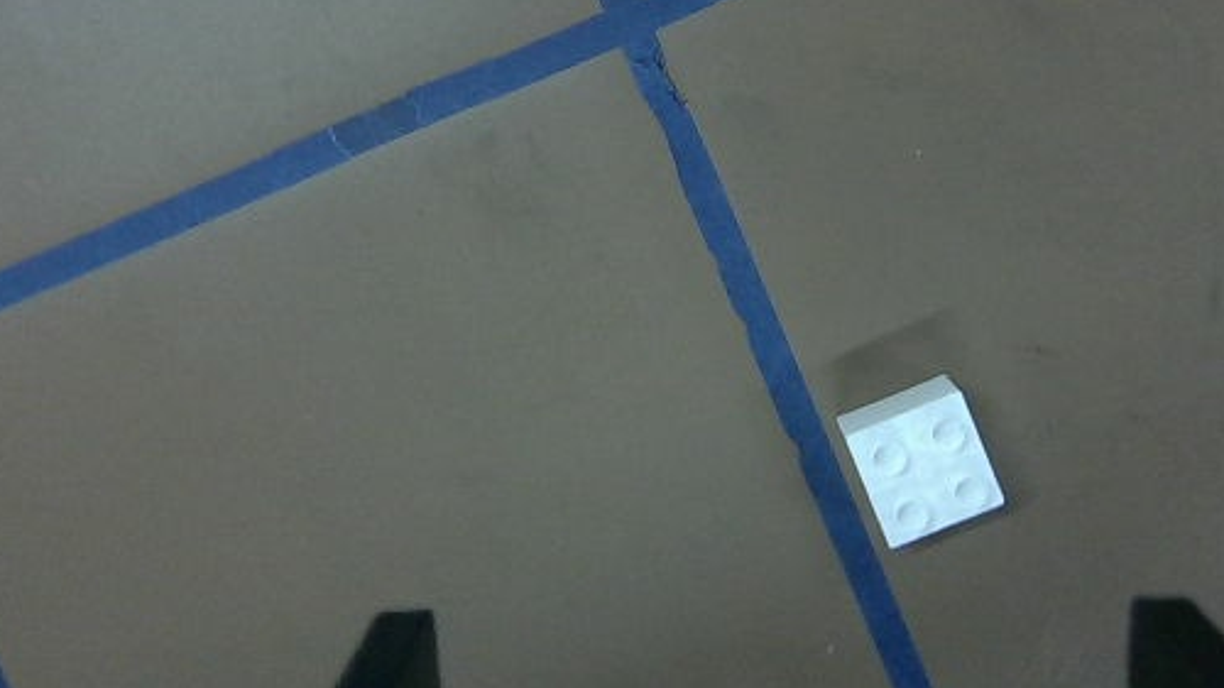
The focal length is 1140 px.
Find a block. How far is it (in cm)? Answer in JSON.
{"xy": [914, 441], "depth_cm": 29.0}
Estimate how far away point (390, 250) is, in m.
0.307
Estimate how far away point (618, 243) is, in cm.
30.6
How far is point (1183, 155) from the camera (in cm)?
30.1
